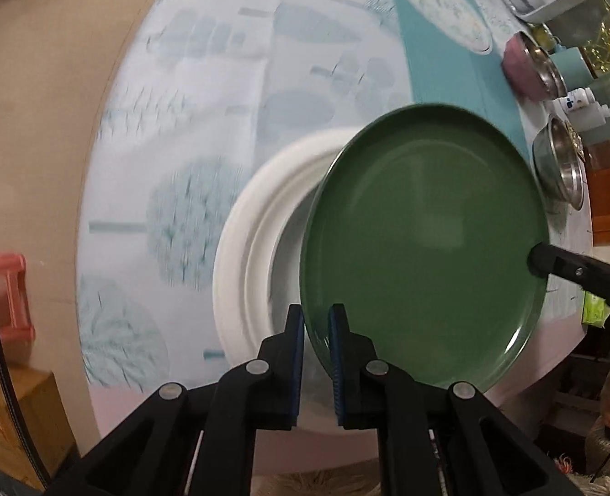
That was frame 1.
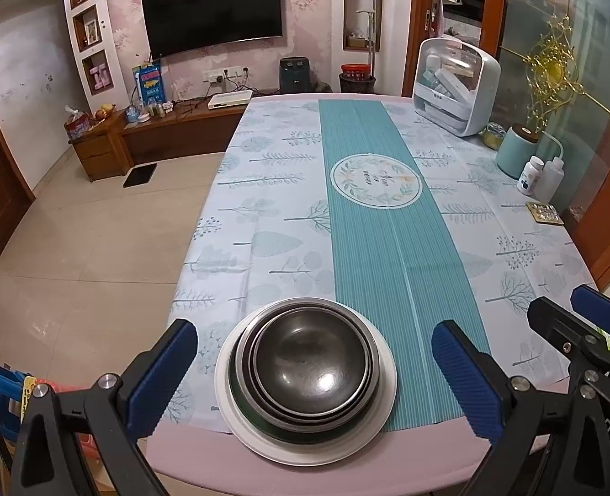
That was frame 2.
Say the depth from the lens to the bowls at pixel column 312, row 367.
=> Approximately 258mm.
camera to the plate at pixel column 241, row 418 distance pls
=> Approximately 283mm.
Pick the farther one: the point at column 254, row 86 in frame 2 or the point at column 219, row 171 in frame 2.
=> The point at column 254, row 86 in frame 2.
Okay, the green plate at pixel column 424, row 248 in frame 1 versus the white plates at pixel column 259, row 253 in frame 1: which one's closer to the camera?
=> The green plate.
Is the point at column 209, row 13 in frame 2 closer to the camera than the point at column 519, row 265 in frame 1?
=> No.
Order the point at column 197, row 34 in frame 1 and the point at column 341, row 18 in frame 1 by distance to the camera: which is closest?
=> The point at column 197, row 34 in frame 1.
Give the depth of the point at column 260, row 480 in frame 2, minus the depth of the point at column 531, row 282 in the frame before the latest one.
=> 94mm.
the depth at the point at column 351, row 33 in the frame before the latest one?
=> Approximately 210mm.
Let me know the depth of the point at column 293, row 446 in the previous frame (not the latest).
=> Approximately 182mm.
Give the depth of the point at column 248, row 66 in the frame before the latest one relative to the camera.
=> Approximately 181mm.
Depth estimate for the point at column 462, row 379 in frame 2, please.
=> Approximately 78mm.
